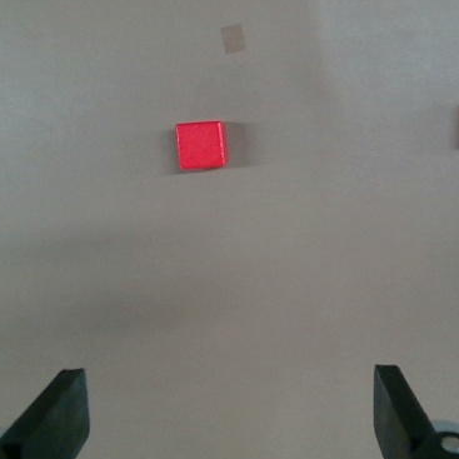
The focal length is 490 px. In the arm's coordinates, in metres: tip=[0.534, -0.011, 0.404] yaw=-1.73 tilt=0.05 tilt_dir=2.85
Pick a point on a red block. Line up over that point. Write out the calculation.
Red block: pixel (200, 138)
Going straight down, the gripper lands at: (257, 197)
Offset right in the picture ≈ -0.058 m
Offset up in the picture ≈ 0.071 m
Picture right, in the arm's axes = (cos(yaw), sin(yaw)) = (cos(-1.73), sin(-1.73)) = (-0.159, -0.987)
Picture up, in the arm's axes = (-sin(yaw), cos(yaw)) = (0.987, -0.159)
Move = offset right * picture right + offset up * picture up = -0.058 * (-0.159, -0.987) + 0.071 * (0.987, -0.159) = (0.079, 0.046) m
Goal = tip + move = (0.534, -0.011) + (0.079, 0.046) = (0.613, 0.035) m
Distance to move = sqrt(0.079^2 + 0.046^2) = 0.091 m
Lined up before the move (within 0.02 m)? 0.091 >= 0.02, so no
